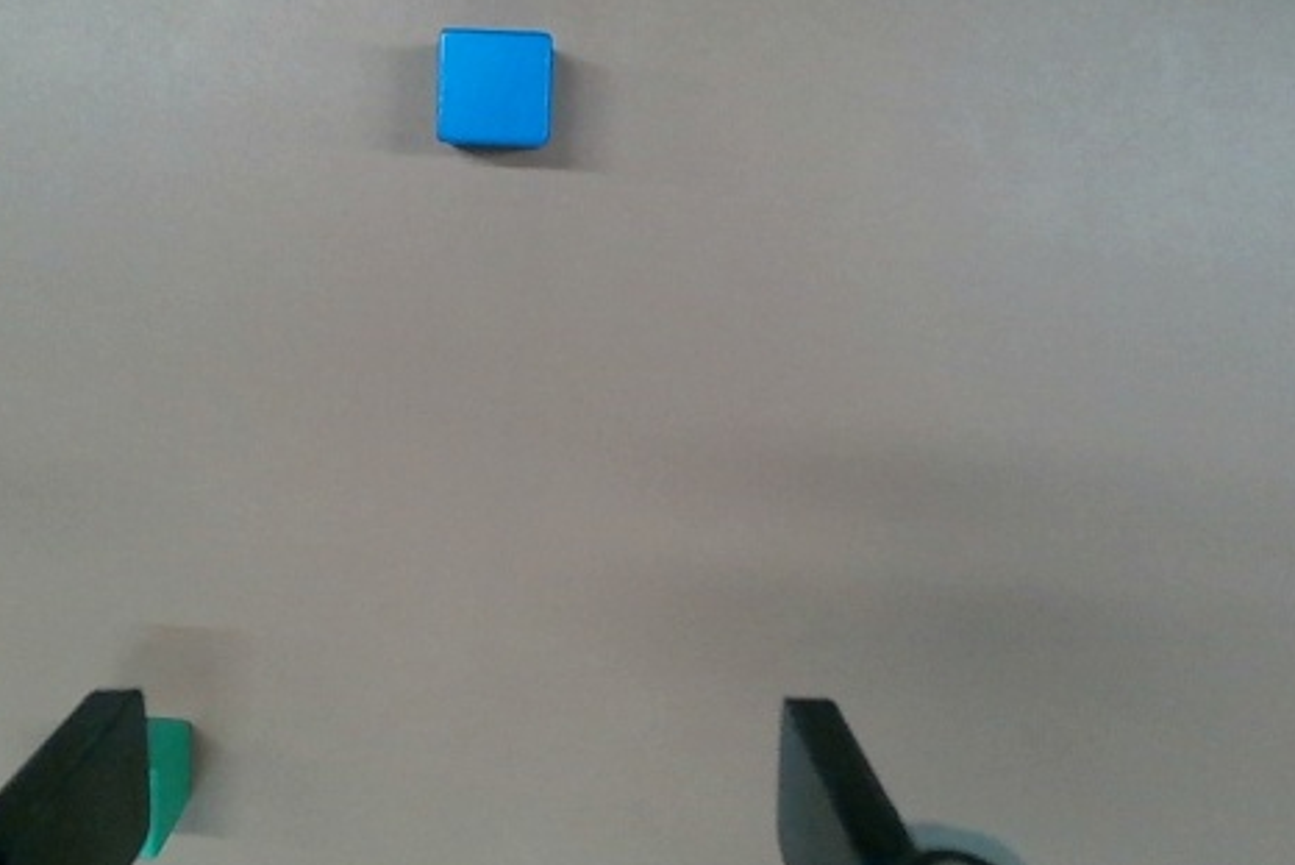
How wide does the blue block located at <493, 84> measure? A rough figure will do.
5 cm
